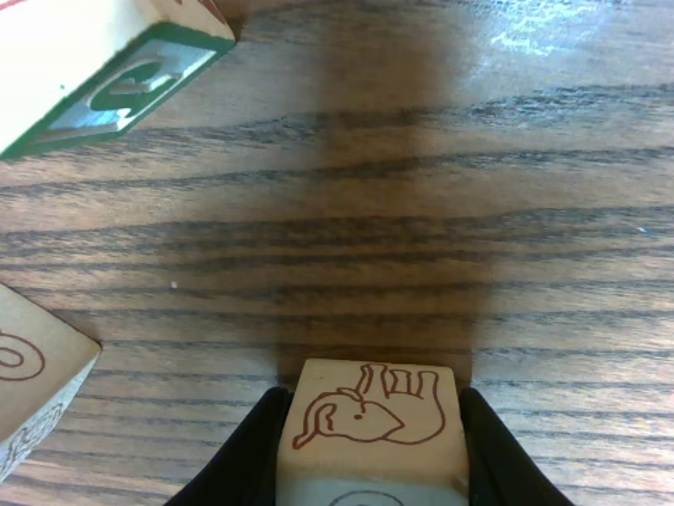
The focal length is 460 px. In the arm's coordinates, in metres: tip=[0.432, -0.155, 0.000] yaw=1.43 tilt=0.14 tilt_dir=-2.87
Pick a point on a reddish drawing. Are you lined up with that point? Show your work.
Reddish drawing: at (389, 409)
Spot straight below the gripper: (357, 399)
Error right in the picture: about 0.007 m
Error up in the picture: about 0.011 m (as if seen from straight overhead; perspective puts the point's pixel below the landing spot)
Picture right, in the arm's axes = (cos(yaw), sin(yaw)) = (cos(1.43), sin(1.43)) = (0.140, 0.990)
Picture up, in the arm's axes = (-sin(yaw), cos(yaw)) = (-0.990, 0.140)
Move = error right * picture right + error up * picture up = 0.007 * (0.140, 0.990) + 0.011 * (-0.990, 0.140) = (-0.010, 0.008) m
Target = tip + move = (0.432, -0.155) + (-0.010, 0.008) = (0.422, -0.147) m
Distance to move = sqrt((-0.010)^2 + 0.008^2) = 0.013 m
Lined up (within 0.02 m)? 0.013 < 0.02, so yes
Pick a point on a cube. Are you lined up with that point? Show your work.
Cube: at (48, 72)
Spot straight below the gripper: (357, 399)
Error right in the picture: about -0.034 m
Error up in the picture: about 0.065 m
Picture right, in the arm's axes = (cos(yaw), sin(yaw)) = (cos(1.43), sin(1.43)) = (0.140, 0.990)
Picture up, in the arm's axes = (-sin(yaw), cos(yaw)) = (-0.990, 0.140)
Move = error right * picture right + error up * picture up = -0.034 * (0.140, 0.990) + 0.065 * (-0.990, 0.140) = (-0.069, -0.025) m
Target = tip + move = (0.432, -0.155) + (-0.069, -0.025) = (0.363, -0.180) m
Distance to move = sqrt((-0.069)^2 + (-0.025)^2) = 0.073 m
Lined up (within 0.02 m)? 0.073 >= 0.02, so no
